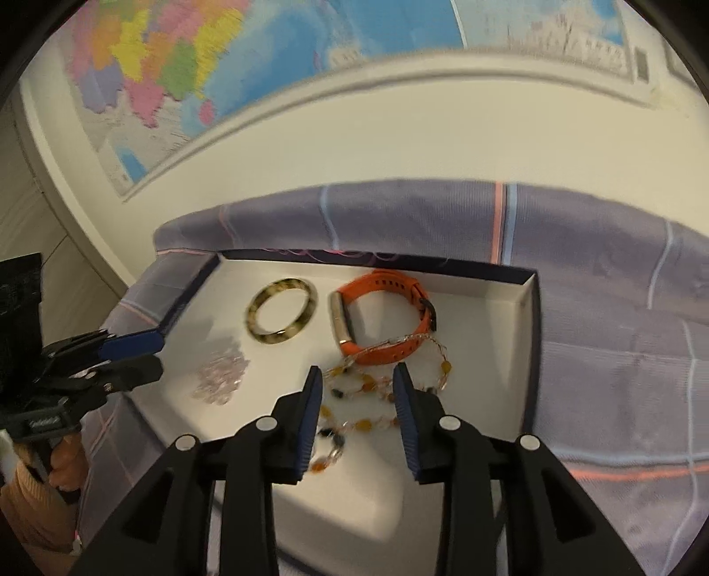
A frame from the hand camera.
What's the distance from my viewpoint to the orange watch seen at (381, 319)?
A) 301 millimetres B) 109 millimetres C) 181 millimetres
C)

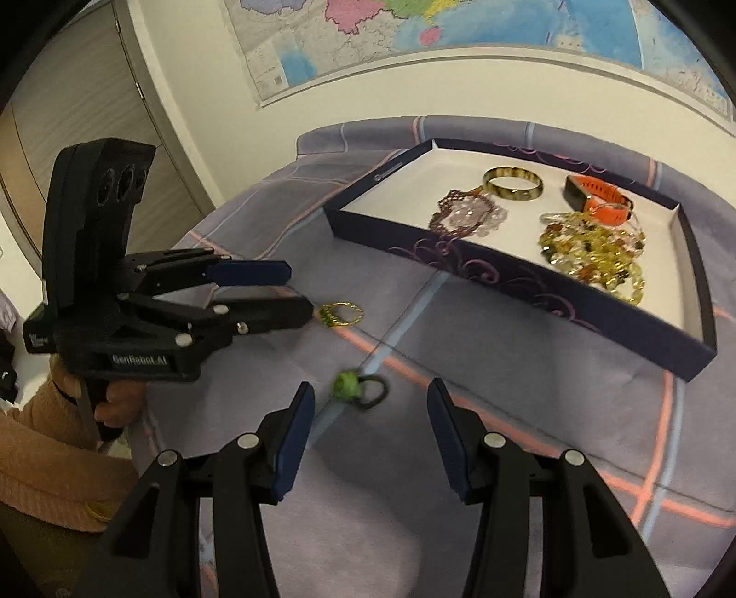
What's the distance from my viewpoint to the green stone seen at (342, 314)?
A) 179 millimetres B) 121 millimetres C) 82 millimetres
A)

